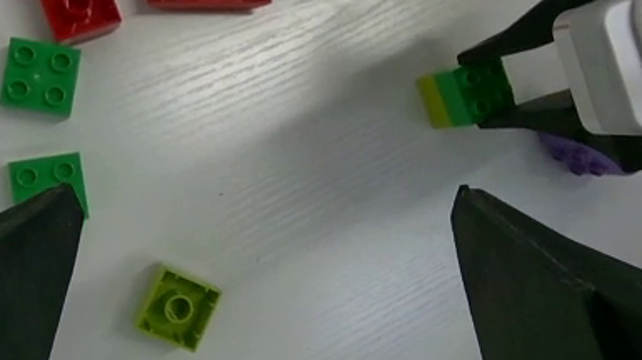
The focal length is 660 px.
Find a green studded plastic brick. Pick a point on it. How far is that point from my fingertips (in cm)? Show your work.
Where the fingertips would meet: at (263, 203), depth ≈ 14.9 cm
Green studded plastic brick: at (40, 70), depth ≈ 30.0 cm
Forward = object depth - fingertip depth = 30.0 - 14.9 = 15.1 cm
Right of the fingertips ≈ -10.9 cm
Down from the fingertips ≈ -4.2 cm
Total distance = sqrt(forward^2 + right^2 + down^2) = sqrt(15.1^2 + (-10.9)^2 + (-4.2)^2) = 19.1 cm
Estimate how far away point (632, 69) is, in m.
0.23
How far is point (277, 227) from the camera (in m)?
0.35
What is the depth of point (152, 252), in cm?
32.7
